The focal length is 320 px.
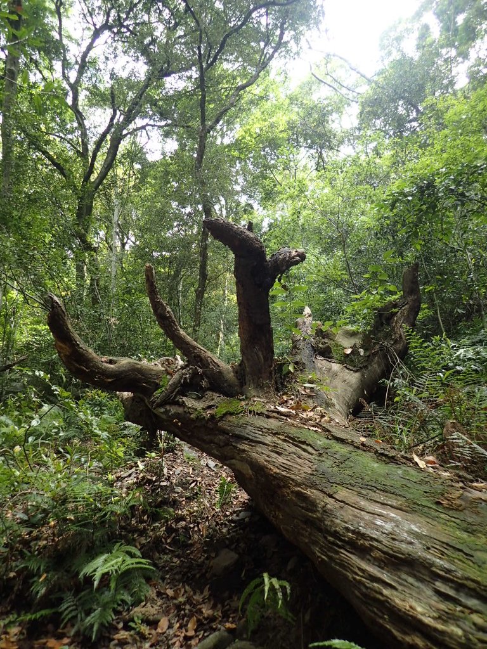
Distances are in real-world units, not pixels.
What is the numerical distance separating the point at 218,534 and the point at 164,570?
0.51 metres

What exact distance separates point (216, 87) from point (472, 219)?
8846mm

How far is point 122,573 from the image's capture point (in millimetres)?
2350

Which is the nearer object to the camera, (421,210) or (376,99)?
(421,210)

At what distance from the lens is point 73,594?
2223 mm

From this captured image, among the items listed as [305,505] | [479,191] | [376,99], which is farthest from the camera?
[376,99]

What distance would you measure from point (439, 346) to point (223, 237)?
3.55 metres

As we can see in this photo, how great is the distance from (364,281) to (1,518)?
7464 mm

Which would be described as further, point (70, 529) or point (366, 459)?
point (70, 529)

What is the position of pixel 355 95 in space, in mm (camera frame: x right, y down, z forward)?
(6381, -13068, 18109)

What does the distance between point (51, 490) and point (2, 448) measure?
3.77 ft

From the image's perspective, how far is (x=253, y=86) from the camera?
49.2 feet

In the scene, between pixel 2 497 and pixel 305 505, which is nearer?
pixel 305 505

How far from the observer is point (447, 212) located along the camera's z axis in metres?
5.57

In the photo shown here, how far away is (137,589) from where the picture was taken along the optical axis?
2291 millimetres

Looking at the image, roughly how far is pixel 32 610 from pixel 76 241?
747 cm

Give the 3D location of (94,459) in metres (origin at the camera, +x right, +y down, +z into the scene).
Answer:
(-1.61, 1.46, 3.42)

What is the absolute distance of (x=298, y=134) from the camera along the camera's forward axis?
17.5 m

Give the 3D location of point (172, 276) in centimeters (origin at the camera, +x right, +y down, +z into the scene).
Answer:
(-224, -152, 998)

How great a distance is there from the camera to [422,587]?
130 cm

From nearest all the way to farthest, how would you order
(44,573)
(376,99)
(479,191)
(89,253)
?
(44,573) → (479,191) → (89,253) → (376,99)

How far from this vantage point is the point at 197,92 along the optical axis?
10.1 metres

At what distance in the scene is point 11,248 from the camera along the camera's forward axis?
608cm
